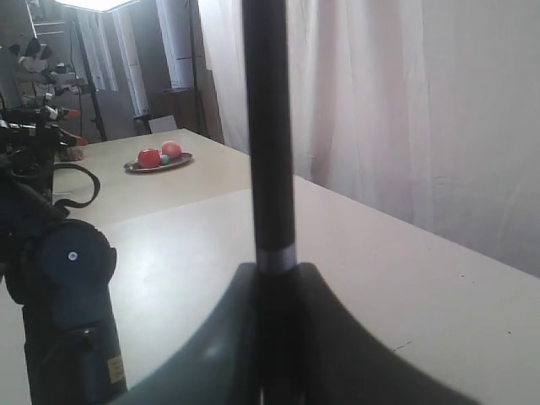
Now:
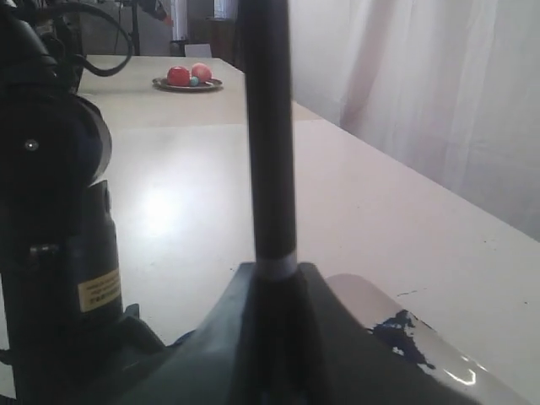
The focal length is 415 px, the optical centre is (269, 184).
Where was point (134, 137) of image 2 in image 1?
[117, 232]
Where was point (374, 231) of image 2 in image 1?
[361, 286]
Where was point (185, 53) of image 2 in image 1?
[150, 128]
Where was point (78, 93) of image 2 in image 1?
[54, 193]
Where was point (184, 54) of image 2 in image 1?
[149, 130]
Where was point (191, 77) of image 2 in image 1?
[162, 155]
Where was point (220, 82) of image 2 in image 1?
[190, 154]
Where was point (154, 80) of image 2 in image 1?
[126, 165]
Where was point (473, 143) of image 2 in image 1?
[434, 181]
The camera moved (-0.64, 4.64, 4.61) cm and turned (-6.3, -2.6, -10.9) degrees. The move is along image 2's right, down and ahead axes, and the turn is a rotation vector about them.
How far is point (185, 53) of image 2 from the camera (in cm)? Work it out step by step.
Match in image 1: (150, 128)
Lens distortion: small
Corrected for the turn = (150, 128) rotated by (6.3, 2.6, 10.9) degrees = (185, 62)
Disparity in y = 62 − 53 = 9 px, too small to triangulate
Depth by eye ≈ 322.5 cm
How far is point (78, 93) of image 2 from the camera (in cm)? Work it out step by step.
Match in image 1: (54, 193)
Lens distortion: small
Corrected for the turn = (54, 193) rotated by (6.3, 2.6, 10.9) degrees = (82, 109)
Disparity in y = 109 − 93 = 16 px
Pixels from centre = 109 − 184 = -75 px
Depth = (focal length × move down − pixels from centre × move ahead) / disparity = (415 × 4.64 − (-75) × 4.61) / 16 = (1925.6 − (-345.75)) / 16 = 2271.35 / 16 = 142.0 cm
